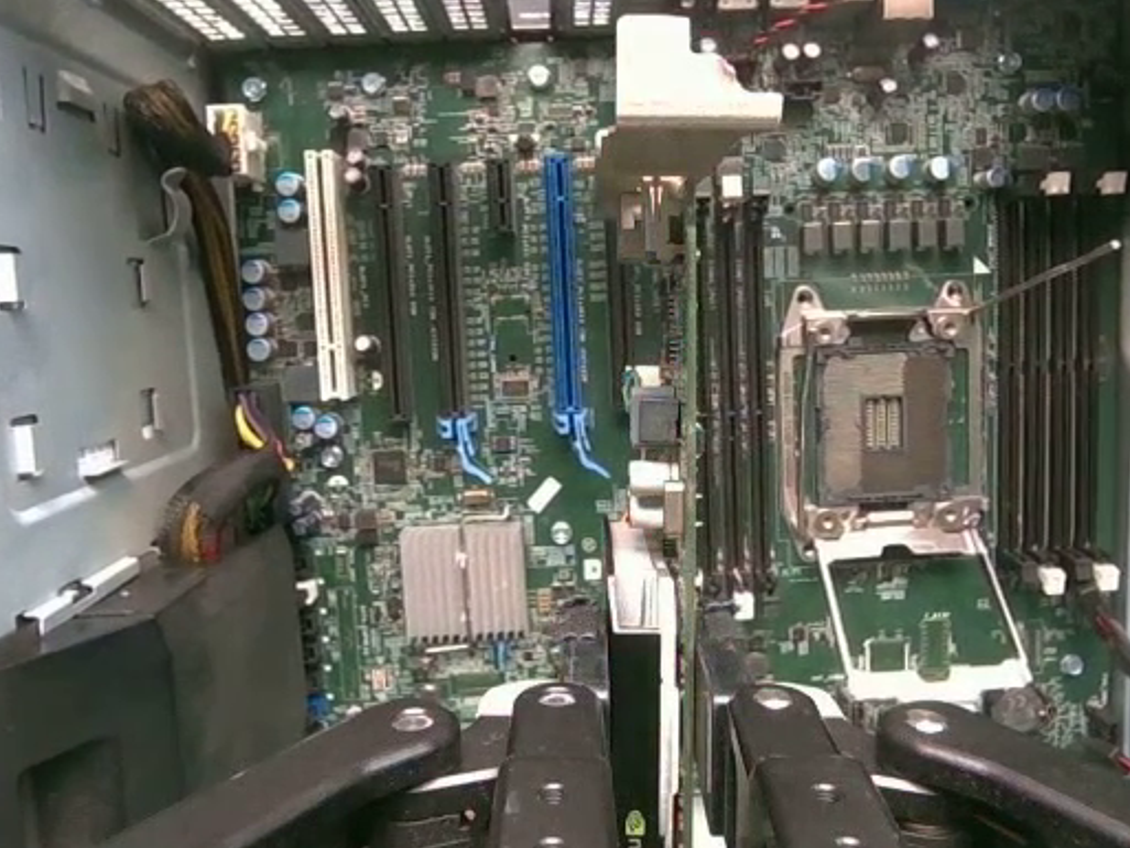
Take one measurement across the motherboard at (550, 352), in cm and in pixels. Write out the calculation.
Actual span ~ 31.5 cm
Opposite edges: (250, 352), (1109, 352)
Apparent span = 1109 - 250 = 859 px
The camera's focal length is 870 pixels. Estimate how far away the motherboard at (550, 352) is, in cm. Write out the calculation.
Distance = focal length * actual span / apparent span = 870 * 31.5 / 859 = 31.9 cm
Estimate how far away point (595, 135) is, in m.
0.310
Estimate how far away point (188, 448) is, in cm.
27.9
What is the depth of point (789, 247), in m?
0.316
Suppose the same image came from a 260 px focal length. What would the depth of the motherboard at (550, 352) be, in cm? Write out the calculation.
Distance = focal length * actual span / apparent span = 260 * 31.5 / 859 = 9.5 cm
